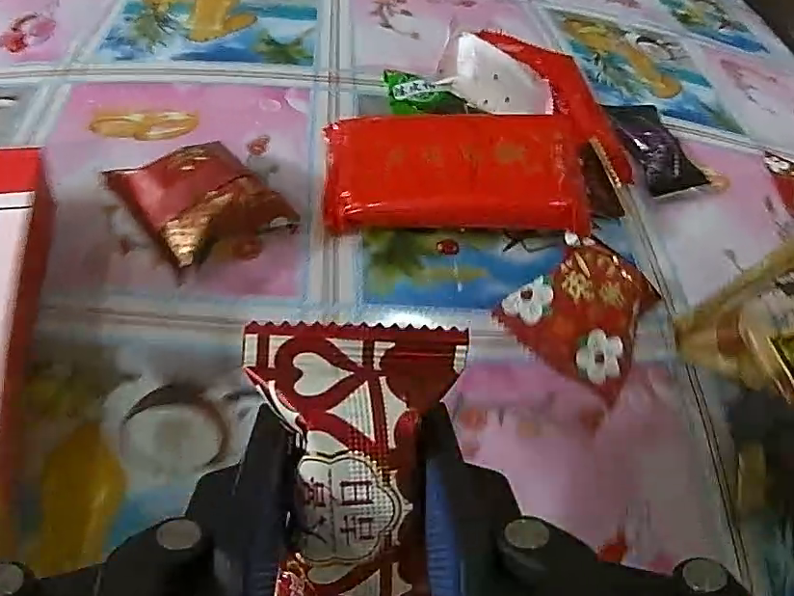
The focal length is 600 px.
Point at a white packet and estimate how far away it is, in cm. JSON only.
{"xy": [501, 75], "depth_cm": 25.6}
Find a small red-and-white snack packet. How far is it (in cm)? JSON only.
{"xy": [352, 408], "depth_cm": 10.2}
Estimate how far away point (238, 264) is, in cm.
21.6
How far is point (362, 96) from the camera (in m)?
0.29
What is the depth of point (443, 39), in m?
0.34
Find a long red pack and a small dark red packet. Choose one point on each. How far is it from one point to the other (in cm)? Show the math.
Long red pack: at (453, 172), depth ≈ 22.2 cm
Small dark red packet: at (202, 201), depth ≈ 20.2 cm
Gap in the image plane ≈ 9.2 cm
Depth gap = 22.2 − 20.2 = 2.0 cm
Total distance = √(gap in the image plane² + depth gap²) = √(9.2² + 2.0²) = 9.4 cm
